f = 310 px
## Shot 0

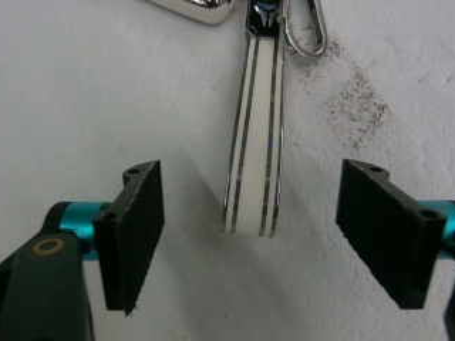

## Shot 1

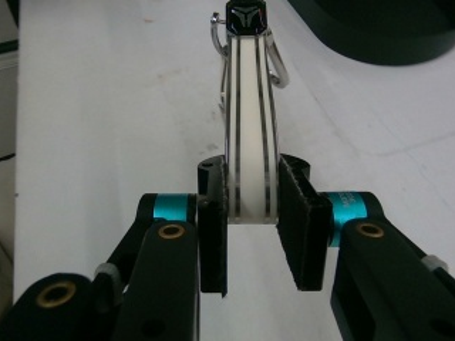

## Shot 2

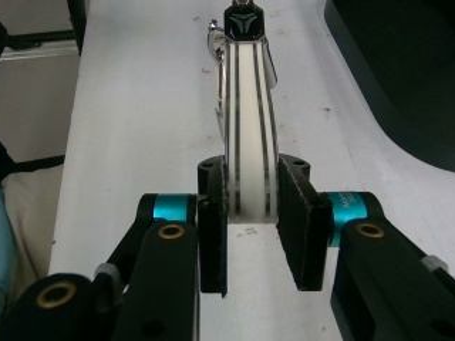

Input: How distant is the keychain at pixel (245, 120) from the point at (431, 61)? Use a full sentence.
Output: Taking depth into account, the point at (431, 61) and the keychain at pixel (245, 120) are 0.335m apart.
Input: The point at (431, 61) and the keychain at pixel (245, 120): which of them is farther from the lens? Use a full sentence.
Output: For the point at (431, 61) versus the keychain at pixel (245, 120), the deeper object is the point at (431, 61).
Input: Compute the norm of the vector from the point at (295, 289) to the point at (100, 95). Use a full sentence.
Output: The point at (100, 95) lies at a distance from the point at (295, 289) of about 0.275m.
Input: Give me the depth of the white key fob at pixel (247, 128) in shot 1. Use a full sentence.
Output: Looking through the camera, the white key fob at pixel (247, 128) in shot 1 is about 0.090m away.
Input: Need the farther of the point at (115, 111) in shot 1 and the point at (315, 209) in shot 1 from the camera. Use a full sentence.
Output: From the camera's viewpoint, the farther of the point at (115, 111) in shot 1 and the point at (315, 209) in shot 1 is the point at (115, 111) in shot 1.
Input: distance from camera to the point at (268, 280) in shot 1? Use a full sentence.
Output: In camera coordinates, the point at (268, 280) in shot 1 has a depth of 0.200m.
